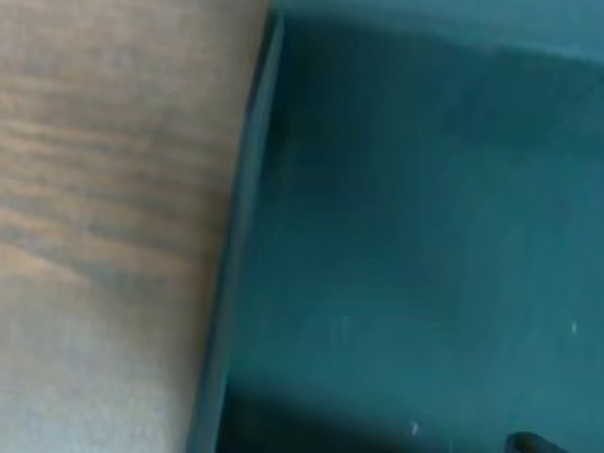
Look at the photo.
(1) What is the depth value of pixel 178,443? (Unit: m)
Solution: 0.273 m.
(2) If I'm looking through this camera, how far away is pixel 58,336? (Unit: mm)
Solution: 275 mm.
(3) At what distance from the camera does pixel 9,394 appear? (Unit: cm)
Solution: 26.6 cm.
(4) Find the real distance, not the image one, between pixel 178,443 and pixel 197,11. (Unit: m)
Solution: 0.198 m.
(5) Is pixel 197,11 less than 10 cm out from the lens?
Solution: No.
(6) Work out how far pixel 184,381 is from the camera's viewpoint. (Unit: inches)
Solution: 11.0 in.
